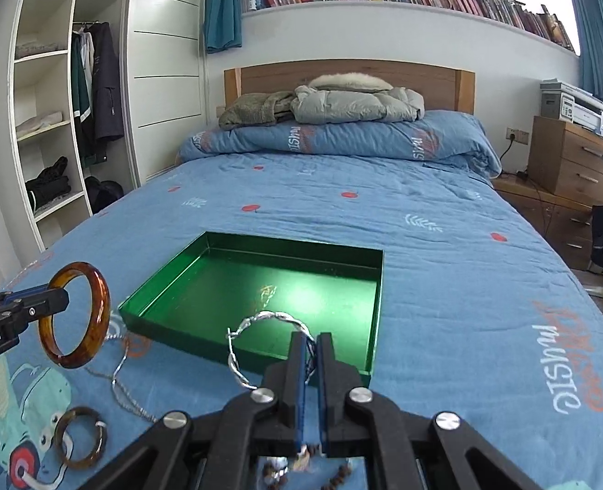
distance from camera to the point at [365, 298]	35.7 cm.
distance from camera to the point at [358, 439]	6.2 cm.
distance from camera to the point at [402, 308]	33.8 cm.
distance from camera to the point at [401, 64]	132.6 cm.
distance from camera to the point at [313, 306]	34.7 cm.
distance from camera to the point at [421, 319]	31.7 cm.
